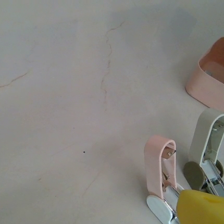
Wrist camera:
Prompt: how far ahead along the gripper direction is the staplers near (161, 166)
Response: 2.4 in

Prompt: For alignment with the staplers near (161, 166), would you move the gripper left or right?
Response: Right

